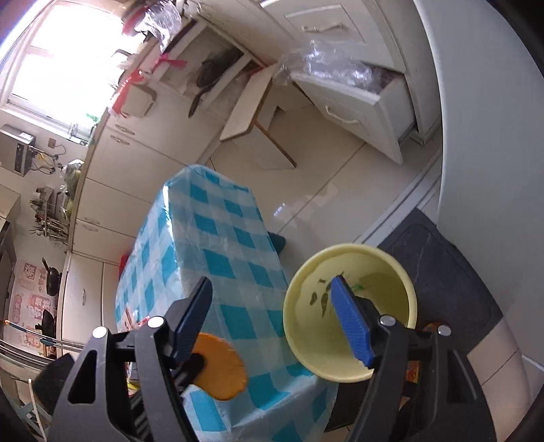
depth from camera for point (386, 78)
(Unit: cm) Looks like 28.8 cm.
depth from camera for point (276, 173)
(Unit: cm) Looks like 83.8 cm.
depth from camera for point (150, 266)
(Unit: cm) Looks like 36.9 cm.
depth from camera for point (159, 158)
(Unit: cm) Looks like 111.1 cm.
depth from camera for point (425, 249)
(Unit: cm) Looks like 41.0 cm.
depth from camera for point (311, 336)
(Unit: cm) Looks like 34.7 cm.
